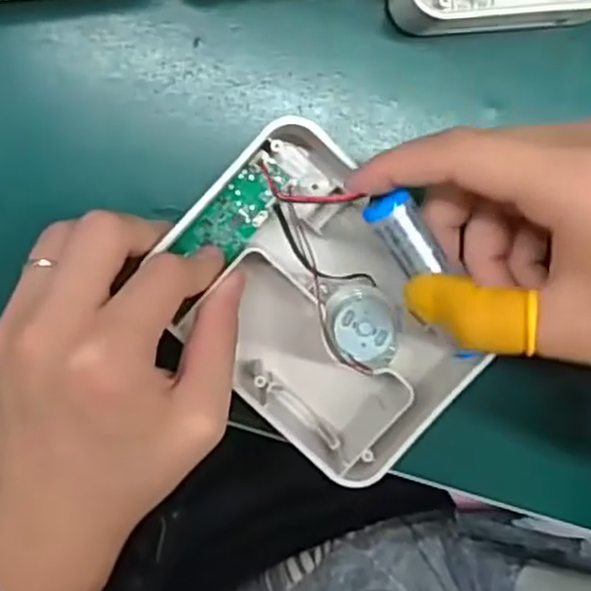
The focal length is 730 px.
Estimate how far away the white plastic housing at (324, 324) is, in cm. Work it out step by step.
Opposite edges: (219, 175), (410, 447)
Actual size: about 14.0 cm
Apparent size = sqrt((410 - 219)^2 + (447 - 175)^2) = 332 px
Distance = focal length * actual size / apparent size = 730 * 14.0 / 332 = 30.8 cm
